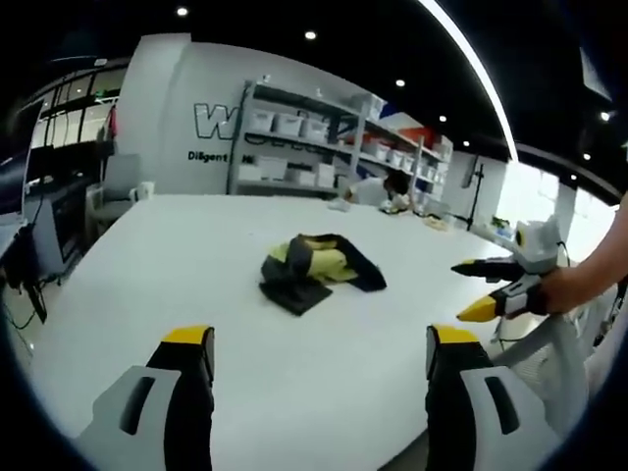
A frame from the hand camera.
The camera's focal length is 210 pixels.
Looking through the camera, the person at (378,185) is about 195.6 centimetres away.
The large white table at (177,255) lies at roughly 38.7 centimetres from the camera.
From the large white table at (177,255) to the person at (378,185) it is 188.9 centimetres.
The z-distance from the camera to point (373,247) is 68.9 centimetres.
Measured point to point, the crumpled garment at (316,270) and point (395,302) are 18.1 centimetres apart.
